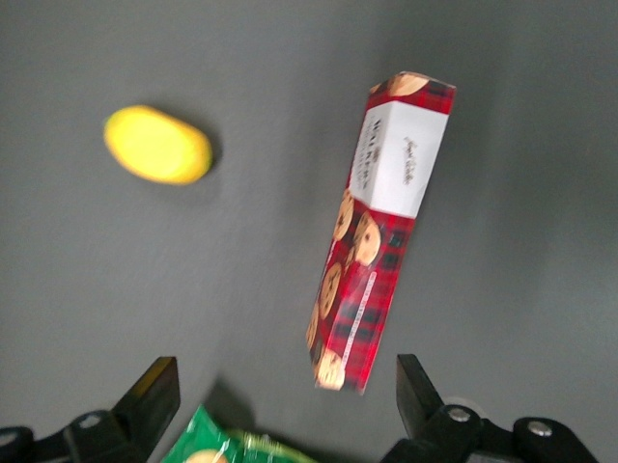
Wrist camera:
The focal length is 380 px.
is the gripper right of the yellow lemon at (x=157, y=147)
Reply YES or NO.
YES.
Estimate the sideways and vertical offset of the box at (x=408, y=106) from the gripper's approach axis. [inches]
Go 3.0in to the right and 4.8in up.
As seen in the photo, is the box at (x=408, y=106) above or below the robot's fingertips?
The box at (x=408, y=106) appears above the robot's fingertips in the photo.
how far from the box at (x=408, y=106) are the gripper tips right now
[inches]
About 6.9in.
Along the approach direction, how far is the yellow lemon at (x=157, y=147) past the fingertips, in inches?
Something like 5.3in.
